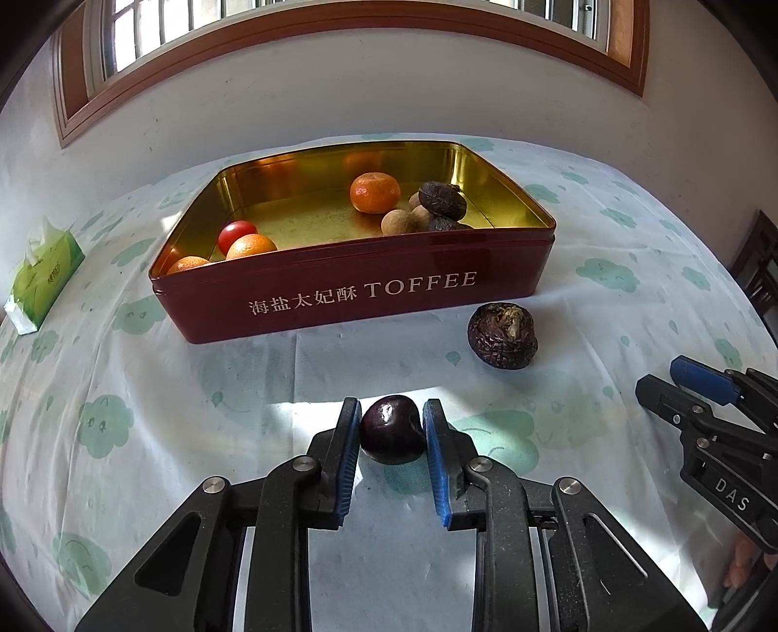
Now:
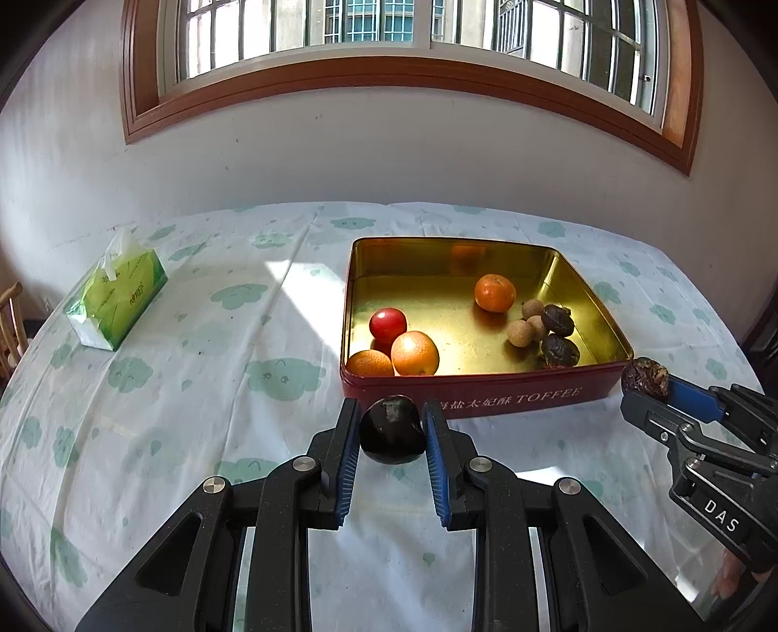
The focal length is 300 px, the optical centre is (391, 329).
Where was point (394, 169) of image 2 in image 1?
[308, 115]
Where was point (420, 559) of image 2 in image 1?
hidden
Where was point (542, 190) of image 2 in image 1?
[473, 115]
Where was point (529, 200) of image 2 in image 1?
[459, 127]
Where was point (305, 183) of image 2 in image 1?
[223, 147]
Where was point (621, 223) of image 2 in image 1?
[570, 147]
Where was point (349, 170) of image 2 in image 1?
[264, 125]
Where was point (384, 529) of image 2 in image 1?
[191, 467]
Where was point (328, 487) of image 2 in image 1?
on the gripper
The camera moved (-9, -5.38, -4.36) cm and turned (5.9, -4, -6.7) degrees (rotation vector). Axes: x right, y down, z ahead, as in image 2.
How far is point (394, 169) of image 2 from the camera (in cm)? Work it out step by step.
In image 1: (308, 115)
Lens distortion: too large to triangulate
Estimated depth ≈ 56.1 cm
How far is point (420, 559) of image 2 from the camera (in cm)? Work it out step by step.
In image 1: hidden, so can't triangulate
Estimated depth ≈ 13.5 cm
